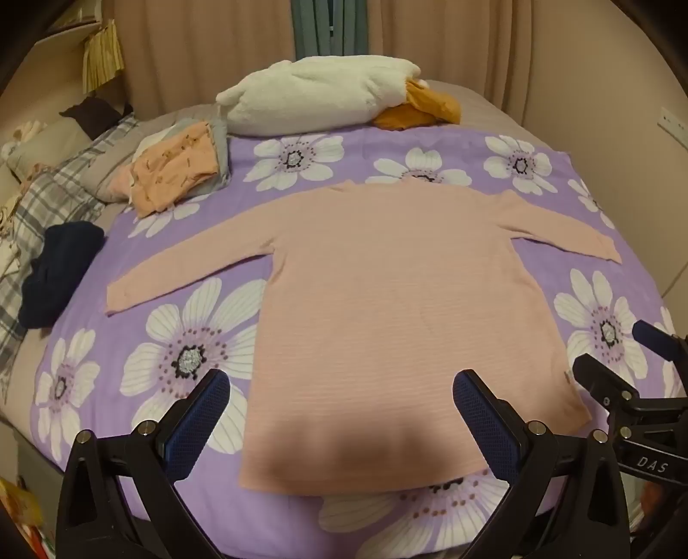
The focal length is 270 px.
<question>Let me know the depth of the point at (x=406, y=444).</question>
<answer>I'd estimate 0.21 meters.</answer>
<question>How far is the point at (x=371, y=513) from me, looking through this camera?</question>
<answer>Depth: 0.17 meters.</answer>
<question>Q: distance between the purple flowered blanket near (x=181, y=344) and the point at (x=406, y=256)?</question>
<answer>I'd say 0.33 meters.</answer>
